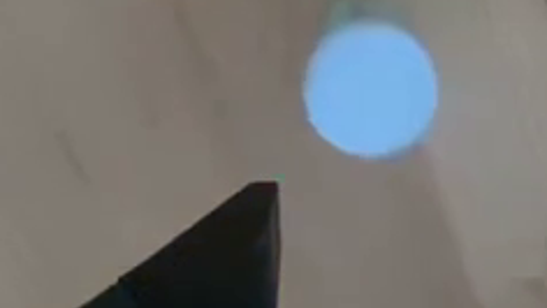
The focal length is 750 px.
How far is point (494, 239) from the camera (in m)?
0.223
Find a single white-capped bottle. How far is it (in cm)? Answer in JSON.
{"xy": [372, 89], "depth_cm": 14.3}
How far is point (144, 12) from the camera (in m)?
0.202
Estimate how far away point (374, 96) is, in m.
0.143
